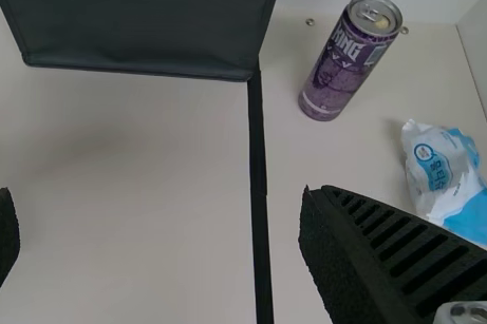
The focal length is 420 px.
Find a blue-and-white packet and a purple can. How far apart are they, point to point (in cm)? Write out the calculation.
Blue-and-white packet: at (451, 183), depth: about 43.6 cm
Purple can: at (344, 64), depth: about 42.7 cm
Offset across the image: about 17.0 cm
Depth offset = 43.6 - 42.7 = 0.9 cm
Total distance = sqrt(offset across the image^2 + depth offset^2) = sqrt(17.0^2 + 0.9^2) = 17.0 cm
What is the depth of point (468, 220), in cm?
44.1
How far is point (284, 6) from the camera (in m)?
0.601
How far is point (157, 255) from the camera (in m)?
0.438
